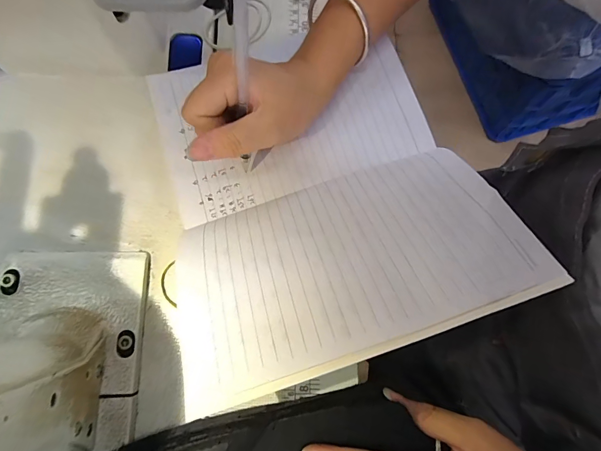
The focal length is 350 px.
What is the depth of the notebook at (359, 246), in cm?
24.3
